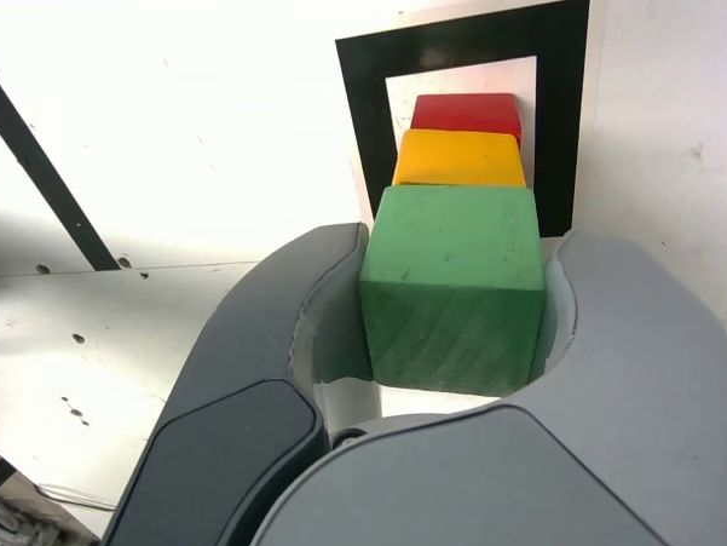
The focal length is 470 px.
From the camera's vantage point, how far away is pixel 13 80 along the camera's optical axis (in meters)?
0.228

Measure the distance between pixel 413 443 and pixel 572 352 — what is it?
0.093 ft

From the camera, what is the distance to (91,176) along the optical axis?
0.257 meters

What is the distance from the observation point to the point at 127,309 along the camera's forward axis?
32.4cm

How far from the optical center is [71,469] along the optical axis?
0.510 metres

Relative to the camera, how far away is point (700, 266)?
0.232 m

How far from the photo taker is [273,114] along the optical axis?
0.714 feet

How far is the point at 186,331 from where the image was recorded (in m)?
0.328

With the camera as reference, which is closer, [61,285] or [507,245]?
[507,245]

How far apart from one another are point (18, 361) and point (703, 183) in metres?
0.488

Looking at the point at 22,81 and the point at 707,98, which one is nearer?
the point at 707,98

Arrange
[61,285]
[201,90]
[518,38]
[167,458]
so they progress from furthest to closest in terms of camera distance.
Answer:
[61,285] > [201,90] > [518,38] > [167,458]

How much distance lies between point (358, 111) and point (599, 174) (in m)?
0.112

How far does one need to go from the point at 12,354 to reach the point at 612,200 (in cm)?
44.7

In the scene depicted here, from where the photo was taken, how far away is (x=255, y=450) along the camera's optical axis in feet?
0.215

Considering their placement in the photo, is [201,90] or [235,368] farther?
[201,90]

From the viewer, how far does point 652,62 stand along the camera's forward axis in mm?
179

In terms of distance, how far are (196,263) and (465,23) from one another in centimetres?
19.7

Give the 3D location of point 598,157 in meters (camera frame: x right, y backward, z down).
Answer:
(0.104, -0.206, -0.051)

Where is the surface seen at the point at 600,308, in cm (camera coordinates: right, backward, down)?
(3.9, -7.7, 0.6)

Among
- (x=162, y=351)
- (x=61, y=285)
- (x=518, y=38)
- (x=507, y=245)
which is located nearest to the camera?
(x=507, y=245)

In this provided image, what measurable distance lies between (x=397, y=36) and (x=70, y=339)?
0.325m

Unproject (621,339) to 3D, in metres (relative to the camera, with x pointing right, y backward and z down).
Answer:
(0.039, -0.070, 0.010)
